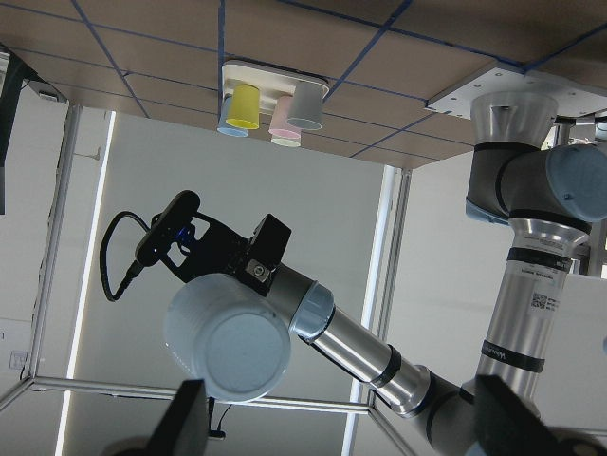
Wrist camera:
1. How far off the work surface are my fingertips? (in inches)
The tips are 14.9 inches up.
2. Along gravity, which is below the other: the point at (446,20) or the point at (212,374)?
It's the point at (446,20).
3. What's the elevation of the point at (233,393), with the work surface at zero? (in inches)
It's 16.5 inches up.
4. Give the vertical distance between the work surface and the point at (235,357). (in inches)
Its height is 15.7 inches.
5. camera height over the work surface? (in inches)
The camera is at 13.0 inches.
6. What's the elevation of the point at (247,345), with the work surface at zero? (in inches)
It's 15.4 inches up.
